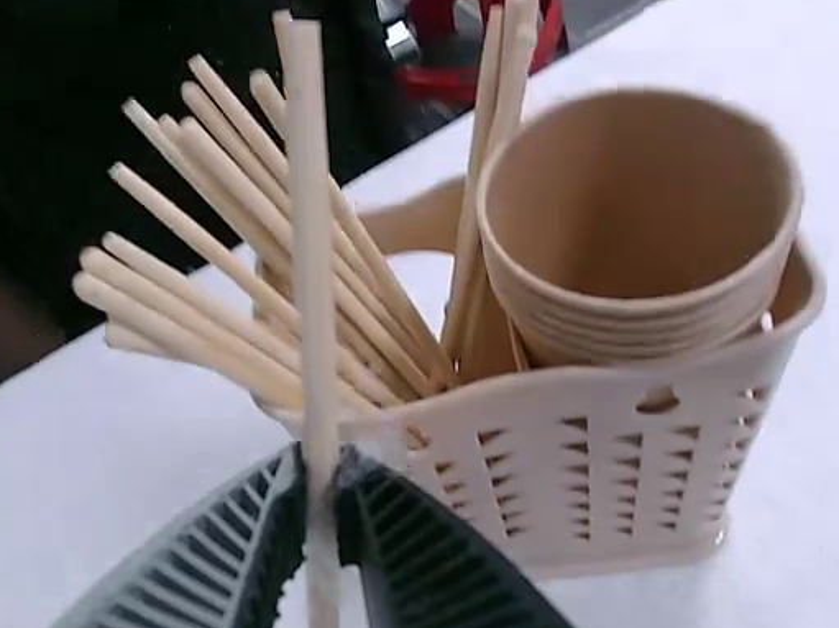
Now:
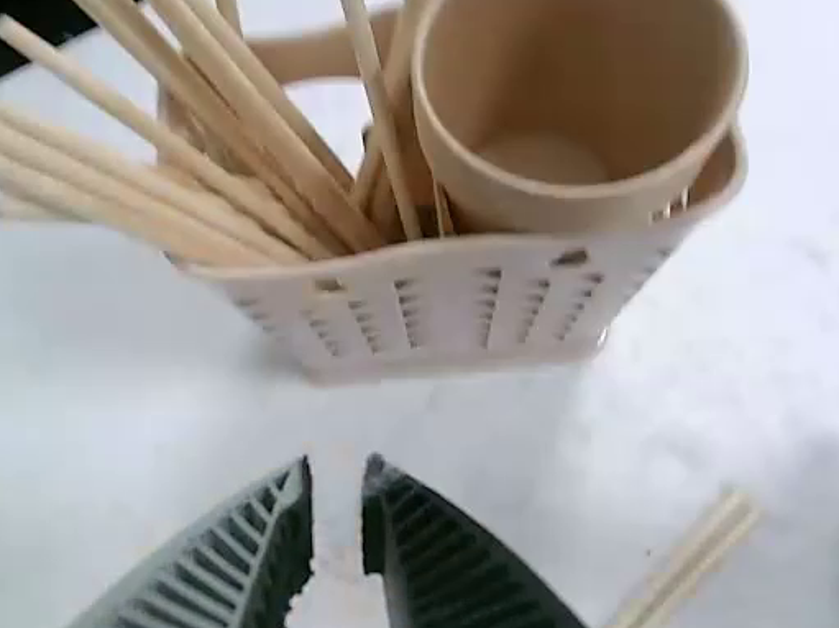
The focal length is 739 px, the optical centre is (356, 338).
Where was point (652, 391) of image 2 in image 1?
[791, 598]
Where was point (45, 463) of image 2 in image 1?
out of view
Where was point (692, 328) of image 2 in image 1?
[825, 525]
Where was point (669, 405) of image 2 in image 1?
[814, 615]
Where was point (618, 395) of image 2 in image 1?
[750, 604]
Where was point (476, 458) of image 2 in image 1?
out of view
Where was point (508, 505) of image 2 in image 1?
out of view
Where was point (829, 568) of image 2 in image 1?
out of view
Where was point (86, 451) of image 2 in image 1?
out of view
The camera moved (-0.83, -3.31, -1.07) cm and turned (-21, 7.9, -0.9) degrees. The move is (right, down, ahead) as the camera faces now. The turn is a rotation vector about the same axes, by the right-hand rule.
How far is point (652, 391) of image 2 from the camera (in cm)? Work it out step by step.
Same point in image 1: (791, 598)
Lens distortion: small
With the camera's turn undone = (791, 598) rotated by (21, -7.9, 0.9) degrees = (642, 315)
Disparity in y = 315 - 391 = -76 px
Pixels from centre = 315 - 338 = -23 px
Depth = (focal length × move down - pixels from centre × move ahead) / disparity = (739 × (-3.31) - (-23) × (-1.07)) / (-76) = (-2446.09 - 24.61) / (-76) = -2470.7 / (-76) = 32.5 cm
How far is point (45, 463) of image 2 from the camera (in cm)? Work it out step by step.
Same point in image 1: out of view, so can't triangulate
Depth by eye ≈ 35.0 cm
